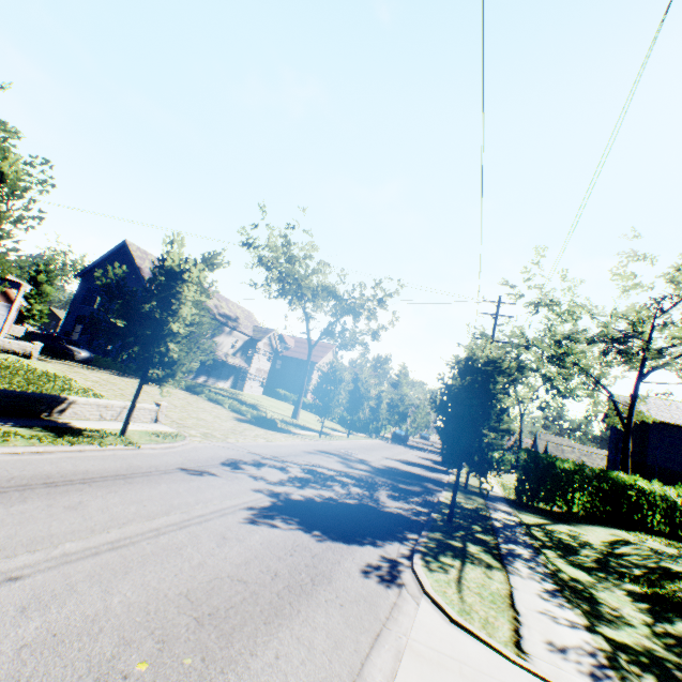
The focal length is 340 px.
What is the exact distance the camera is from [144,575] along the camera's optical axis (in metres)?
4.74

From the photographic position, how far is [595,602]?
8.14 metres

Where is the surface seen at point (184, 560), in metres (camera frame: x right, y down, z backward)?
(-2.45, 3.45, -5.36)

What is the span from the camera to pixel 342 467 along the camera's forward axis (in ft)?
55.9

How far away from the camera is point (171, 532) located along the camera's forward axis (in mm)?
6125

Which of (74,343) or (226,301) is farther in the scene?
(226,301)

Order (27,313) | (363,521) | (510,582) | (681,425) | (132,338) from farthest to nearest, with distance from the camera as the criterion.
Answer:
(27,313), (681,425), (132,338), (363,521), (510,582)

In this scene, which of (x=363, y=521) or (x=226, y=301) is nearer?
(x=363, y=521)

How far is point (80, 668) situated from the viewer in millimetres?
3170

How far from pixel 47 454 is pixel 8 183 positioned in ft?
20.4

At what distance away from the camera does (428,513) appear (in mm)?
12497

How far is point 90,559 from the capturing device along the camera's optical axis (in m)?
4.79

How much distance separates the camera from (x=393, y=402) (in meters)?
47.5

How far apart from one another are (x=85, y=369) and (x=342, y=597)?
920 inches

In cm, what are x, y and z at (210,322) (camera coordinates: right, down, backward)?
(-476, -65, -1246)

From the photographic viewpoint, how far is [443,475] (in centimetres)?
2422

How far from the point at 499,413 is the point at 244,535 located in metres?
8.82

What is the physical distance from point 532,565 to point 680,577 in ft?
18.1

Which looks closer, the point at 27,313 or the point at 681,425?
the point at 681,425

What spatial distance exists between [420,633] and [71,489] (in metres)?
6.92

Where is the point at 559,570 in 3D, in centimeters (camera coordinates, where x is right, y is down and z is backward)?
(627, 660, -985)

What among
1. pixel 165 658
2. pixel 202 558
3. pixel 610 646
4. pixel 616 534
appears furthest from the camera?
pixel 616 534

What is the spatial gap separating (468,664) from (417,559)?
9.94ft
